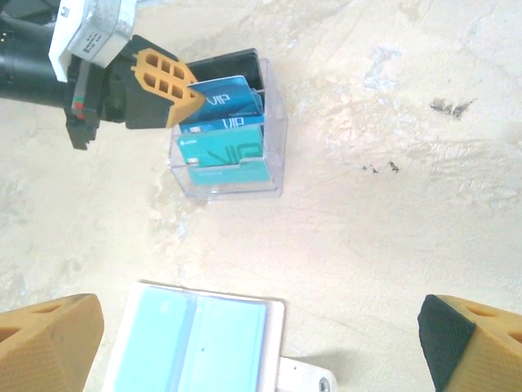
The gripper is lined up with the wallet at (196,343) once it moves 2.2 inches left and 6.6 inches down.
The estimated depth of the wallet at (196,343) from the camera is 10.9 inches.
